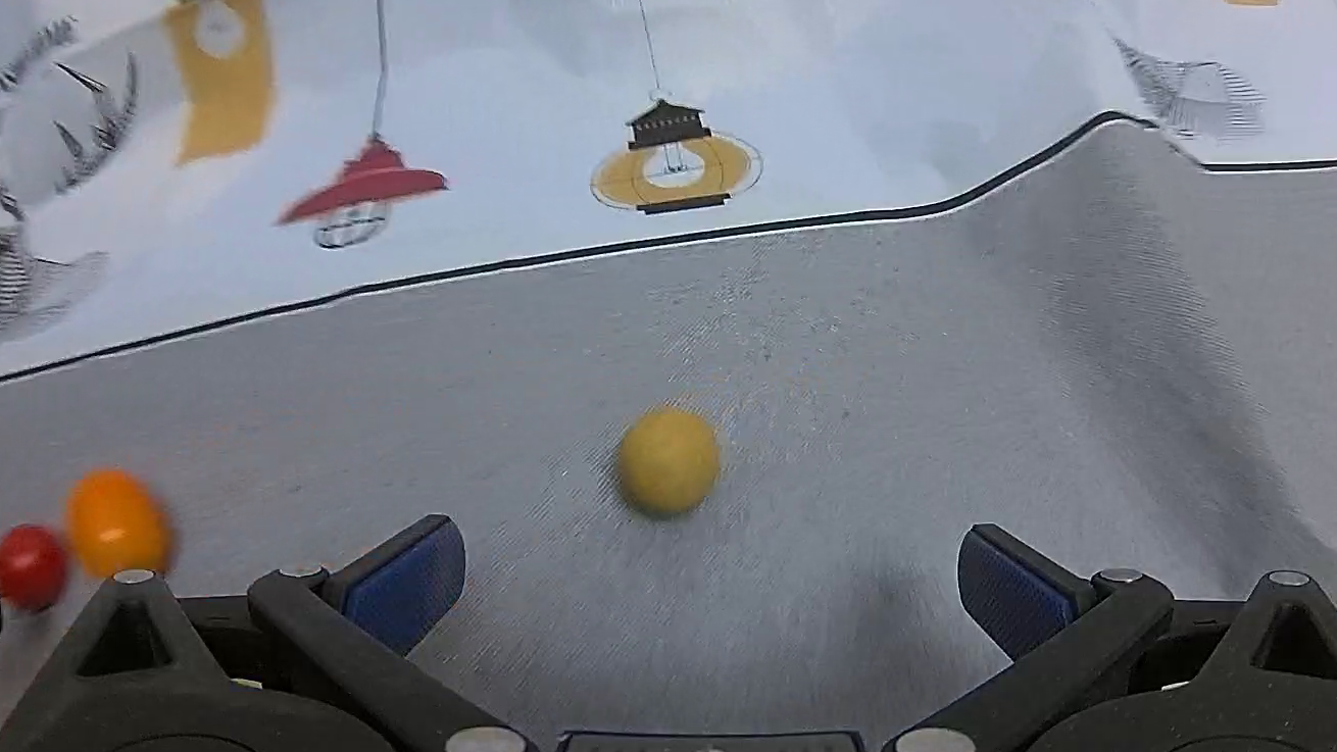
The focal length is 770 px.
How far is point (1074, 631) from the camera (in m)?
0.075
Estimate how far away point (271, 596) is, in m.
0.079
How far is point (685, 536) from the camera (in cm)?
19.0
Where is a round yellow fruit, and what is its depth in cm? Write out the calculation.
Location: (671, 448)
Edge pixels: (668, 407), (668, 515)
Size in the image = 515 − 407 = 108 px
Actual size ≈ 2.7 cm
Distance = focal length × actual size ÷ size in the image = 770 × 2.7 ÷ 108 = 19.2 cm
